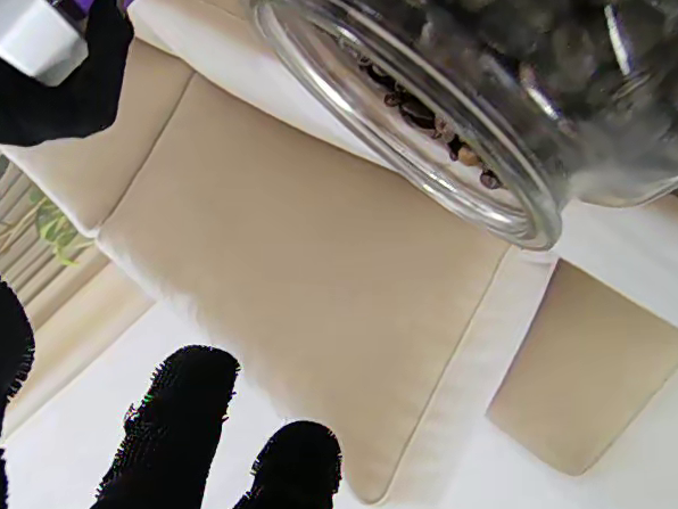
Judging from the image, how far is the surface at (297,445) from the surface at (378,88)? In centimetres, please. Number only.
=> 10.3
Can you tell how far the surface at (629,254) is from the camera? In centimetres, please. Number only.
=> 41.0
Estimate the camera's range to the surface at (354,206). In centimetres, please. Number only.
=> 48.6
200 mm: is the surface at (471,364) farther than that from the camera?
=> yes
